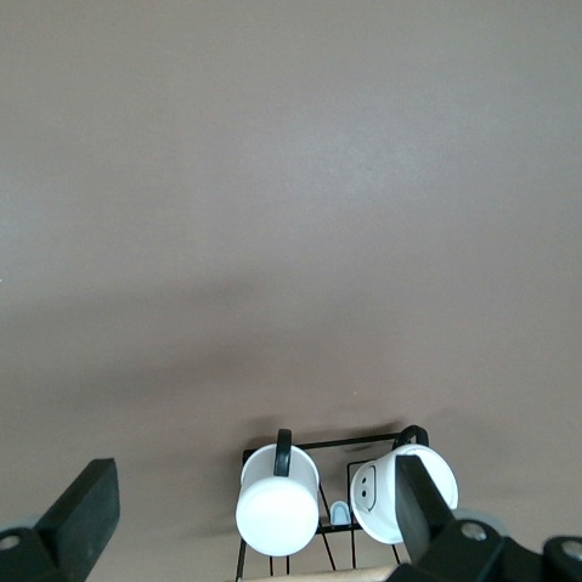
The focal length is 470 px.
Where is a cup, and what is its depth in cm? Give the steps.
Position in the image: (278, 491)
Edge pixels: (275, 556), (279, 432)
Size in the image = √((279 - 275)² + (556 - 432)²) = 124 px
Real size ≈ 12.6 cm
Distance = focal length × real size / size in the image = 470 × 12.6 / 124 = 47.8 cm
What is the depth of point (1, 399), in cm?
62.4
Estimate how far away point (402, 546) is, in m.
0.662
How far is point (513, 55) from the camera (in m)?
0.552
